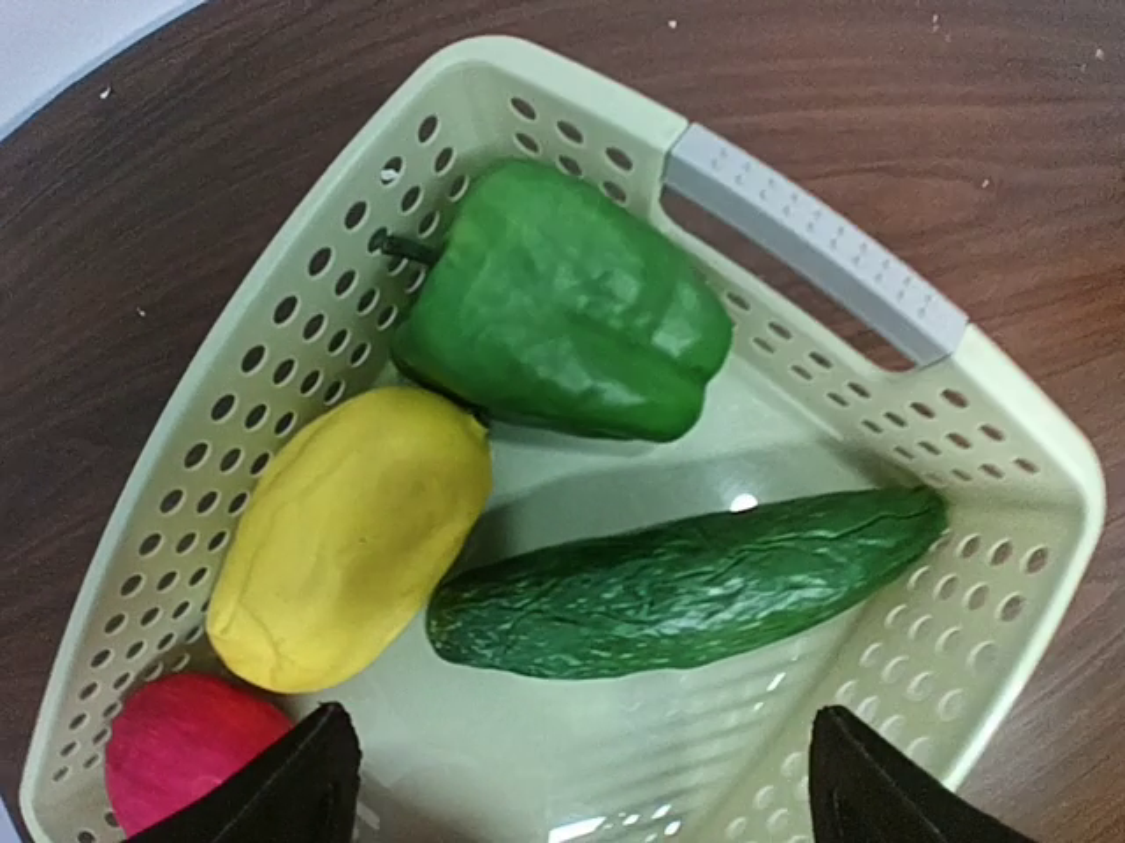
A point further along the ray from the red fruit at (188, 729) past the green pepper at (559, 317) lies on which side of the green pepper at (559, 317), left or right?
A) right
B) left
A) right
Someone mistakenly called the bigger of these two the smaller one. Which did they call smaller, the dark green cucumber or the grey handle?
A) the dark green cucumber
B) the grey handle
A) the dark green cucumber
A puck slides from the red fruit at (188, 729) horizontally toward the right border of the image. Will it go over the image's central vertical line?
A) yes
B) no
A) yes
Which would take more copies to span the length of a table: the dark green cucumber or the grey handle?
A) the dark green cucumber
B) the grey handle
B) the grey handle
